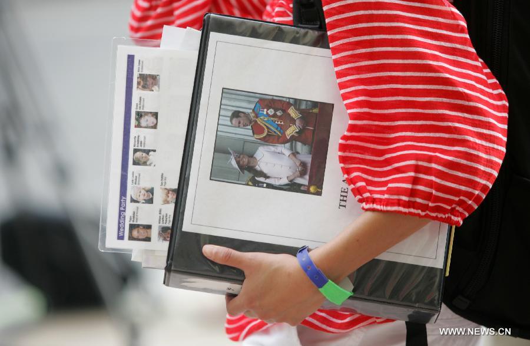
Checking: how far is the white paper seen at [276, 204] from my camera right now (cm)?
77.9 cm

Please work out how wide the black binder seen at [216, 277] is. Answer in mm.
289 mm

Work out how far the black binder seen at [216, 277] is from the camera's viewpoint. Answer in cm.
79.2 cm

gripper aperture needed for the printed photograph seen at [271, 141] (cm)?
9.6 cm

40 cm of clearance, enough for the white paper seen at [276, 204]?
yes

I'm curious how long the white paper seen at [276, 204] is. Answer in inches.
11.4 in

